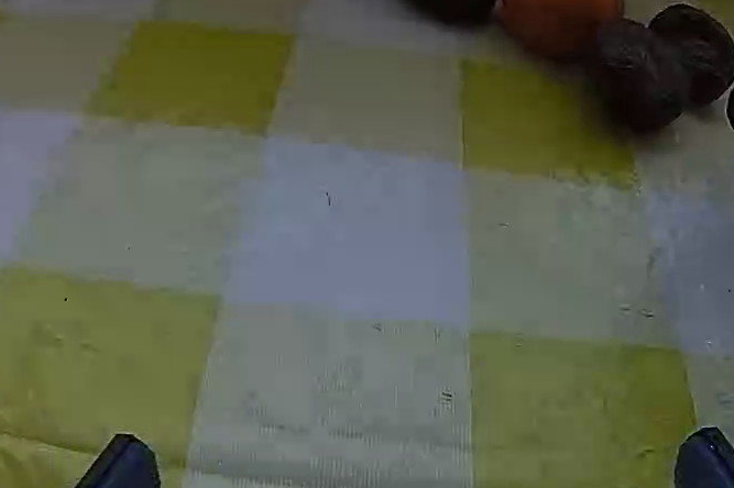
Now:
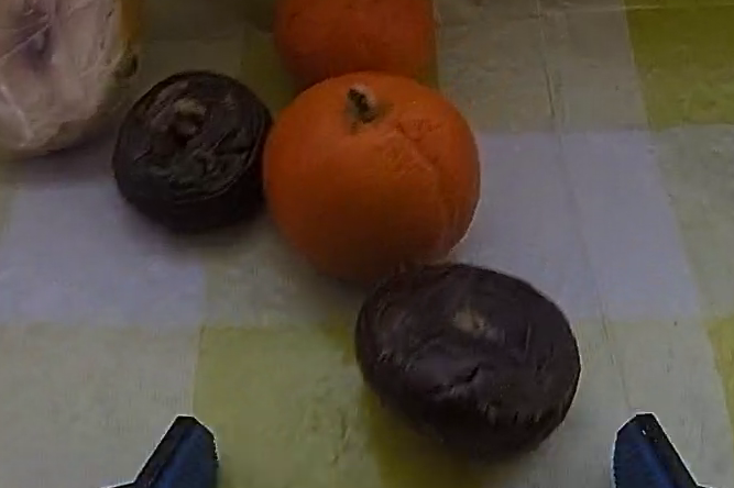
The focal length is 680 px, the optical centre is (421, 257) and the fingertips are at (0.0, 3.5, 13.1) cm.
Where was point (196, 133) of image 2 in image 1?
out of view
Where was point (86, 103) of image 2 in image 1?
out of view
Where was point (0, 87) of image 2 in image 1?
out of view
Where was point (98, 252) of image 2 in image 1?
[389, 19]
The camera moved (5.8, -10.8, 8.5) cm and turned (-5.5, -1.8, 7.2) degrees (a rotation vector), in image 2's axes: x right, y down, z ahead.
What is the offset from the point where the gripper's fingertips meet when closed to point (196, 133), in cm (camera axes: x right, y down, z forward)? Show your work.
Match in image 1: out of view, so can't triangulate
Estimated depth ≈ 14.4 cm
Right of the camera ≈ -5.0 cm
Down from the camera ≈ -2.8 cm
Offset = (right, down, depth) − fingertips = (-5.0, -2.8, 14.4) − (0.0, 3.5, 13.1) = (-5.0, -6.3, 1.3) cm
Between the fingers? no
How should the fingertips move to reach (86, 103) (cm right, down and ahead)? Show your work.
Match in image 1: out of view, so can't triangulate
Estimated depth ≈ 14.9 cm
Right of the camera ≈ -8.2 cm
Down from the camera ≈ -3.8 cm
Offset = (right, down, depth) − fingertips = (-8.2, -3.8, 14.9) − (0.0, 3.5, 13.1) = (-8.2, -7.3, 1.8) cm
Between the fingers? no
